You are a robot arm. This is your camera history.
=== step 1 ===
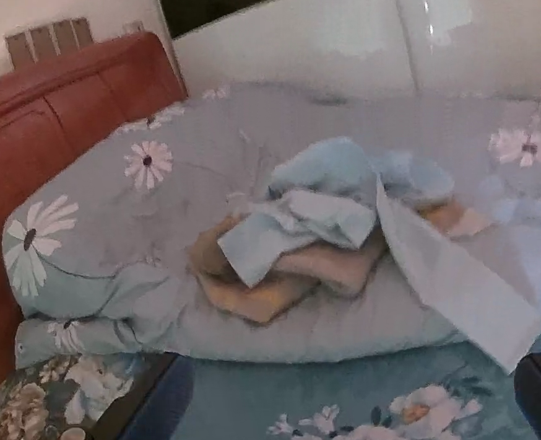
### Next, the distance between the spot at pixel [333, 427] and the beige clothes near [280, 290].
8.0 inches

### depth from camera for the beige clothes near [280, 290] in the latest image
20.5 inches

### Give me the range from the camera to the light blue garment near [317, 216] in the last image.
19.5 inches

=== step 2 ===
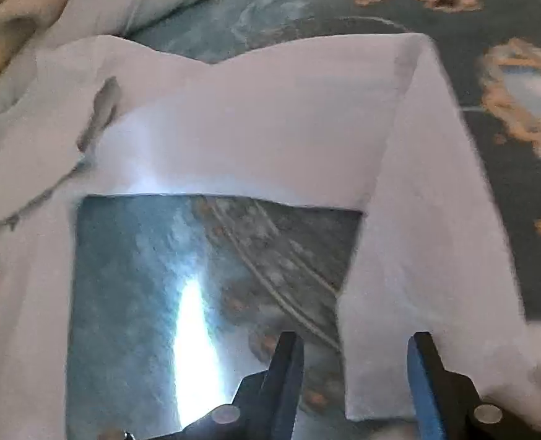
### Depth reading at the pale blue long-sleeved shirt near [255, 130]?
7.9 inches

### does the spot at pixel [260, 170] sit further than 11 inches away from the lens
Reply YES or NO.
NO

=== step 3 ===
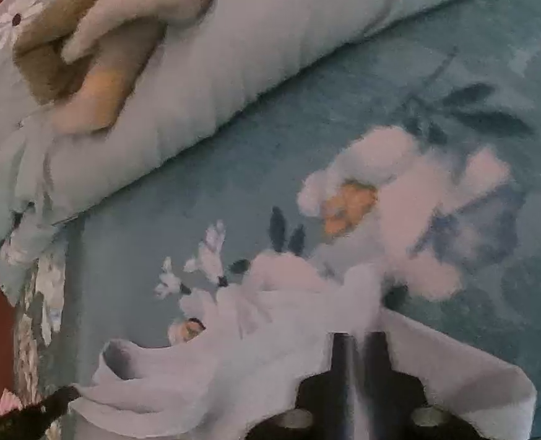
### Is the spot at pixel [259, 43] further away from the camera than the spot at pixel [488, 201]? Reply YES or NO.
YES

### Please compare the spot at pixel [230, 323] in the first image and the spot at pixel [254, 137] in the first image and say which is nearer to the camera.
The spot at pixel [230, 323] in the first image

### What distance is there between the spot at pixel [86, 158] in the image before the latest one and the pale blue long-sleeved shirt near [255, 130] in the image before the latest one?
6.2 inches

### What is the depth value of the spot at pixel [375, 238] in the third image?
5.8 inches

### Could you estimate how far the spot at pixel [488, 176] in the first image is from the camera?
24.7 inches

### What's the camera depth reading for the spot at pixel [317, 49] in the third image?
7.3 inches

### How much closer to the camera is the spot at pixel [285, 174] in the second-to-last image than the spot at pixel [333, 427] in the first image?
7.1 inches

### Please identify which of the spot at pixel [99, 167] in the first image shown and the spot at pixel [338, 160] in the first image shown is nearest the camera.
The spot at pixel [338, 160] in the first image shown

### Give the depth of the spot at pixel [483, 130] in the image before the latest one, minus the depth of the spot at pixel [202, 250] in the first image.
-15.8 inches

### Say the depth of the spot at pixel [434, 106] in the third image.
5.5 inches

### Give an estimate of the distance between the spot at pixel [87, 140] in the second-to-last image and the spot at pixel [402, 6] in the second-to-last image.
10.2 inches

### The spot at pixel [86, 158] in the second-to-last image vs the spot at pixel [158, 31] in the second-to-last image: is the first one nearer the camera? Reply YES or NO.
YES

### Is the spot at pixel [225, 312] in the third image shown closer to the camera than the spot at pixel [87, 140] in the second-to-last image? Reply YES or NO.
YES

